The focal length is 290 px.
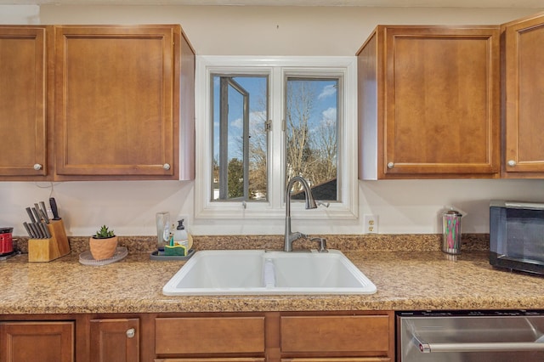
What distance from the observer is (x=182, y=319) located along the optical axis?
3.51 ft

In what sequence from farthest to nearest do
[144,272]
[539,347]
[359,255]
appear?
[359,255] → [144,272] → [539,347]

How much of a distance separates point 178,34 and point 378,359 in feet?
5.42

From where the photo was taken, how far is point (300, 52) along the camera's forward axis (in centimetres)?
178

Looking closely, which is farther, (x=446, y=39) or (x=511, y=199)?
(x=511, y=199)

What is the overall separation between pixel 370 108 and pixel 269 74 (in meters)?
0.65

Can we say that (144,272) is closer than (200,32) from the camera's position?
Yes

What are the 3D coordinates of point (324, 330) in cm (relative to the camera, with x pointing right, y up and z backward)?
(19, -55, -108)

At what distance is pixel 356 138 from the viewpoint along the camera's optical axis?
1.76 metres

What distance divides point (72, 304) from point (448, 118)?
5.84 ft

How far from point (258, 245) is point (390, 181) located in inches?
35.0

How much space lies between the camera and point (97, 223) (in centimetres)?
176

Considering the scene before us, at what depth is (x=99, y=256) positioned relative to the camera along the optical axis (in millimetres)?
1516

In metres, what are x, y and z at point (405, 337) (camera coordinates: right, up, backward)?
(0.49, -0.57, -1.07)

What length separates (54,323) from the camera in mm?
1067

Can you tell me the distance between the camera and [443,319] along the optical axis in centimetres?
107

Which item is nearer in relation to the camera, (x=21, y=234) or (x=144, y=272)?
(x=144, y=272)

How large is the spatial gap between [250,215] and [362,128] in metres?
0.83

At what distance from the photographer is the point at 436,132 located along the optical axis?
4.69 feet

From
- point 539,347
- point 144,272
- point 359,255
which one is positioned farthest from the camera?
point 359,255

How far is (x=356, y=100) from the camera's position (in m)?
1.76

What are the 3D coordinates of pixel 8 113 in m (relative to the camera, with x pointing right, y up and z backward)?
(-1.26, 0.32, -1.41)

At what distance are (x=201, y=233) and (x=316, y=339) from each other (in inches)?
37.2
